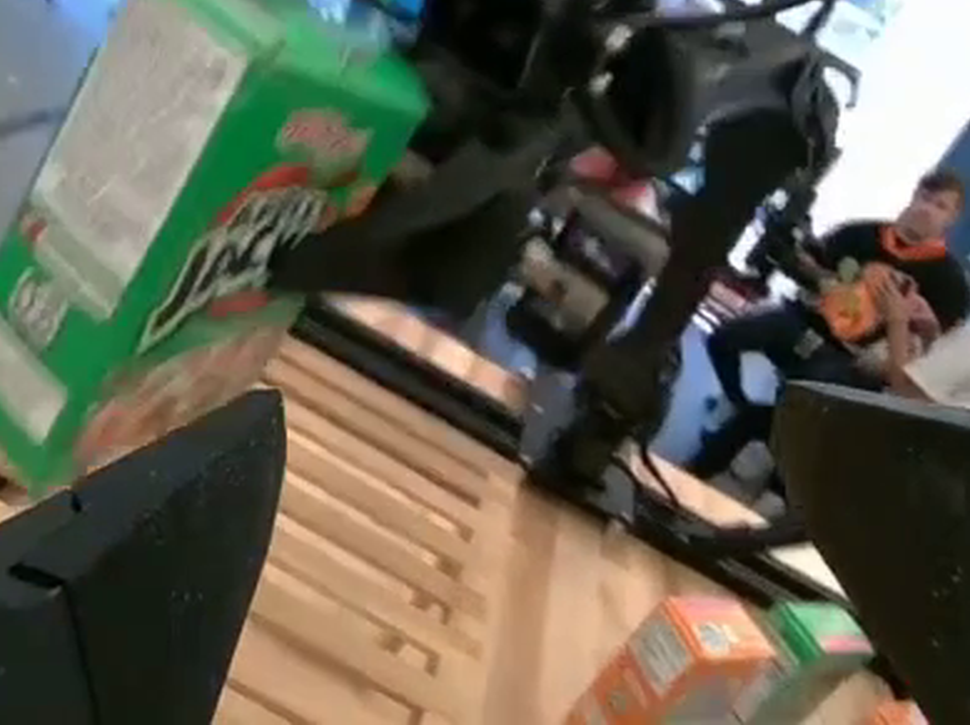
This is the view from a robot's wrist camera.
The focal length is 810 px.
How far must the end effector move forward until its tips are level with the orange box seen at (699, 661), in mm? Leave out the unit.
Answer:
262
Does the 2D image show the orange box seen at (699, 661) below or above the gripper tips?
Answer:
below
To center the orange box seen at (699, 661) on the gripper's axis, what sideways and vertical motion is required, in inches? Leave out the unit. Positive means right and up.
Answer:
(5.1, -12.0)
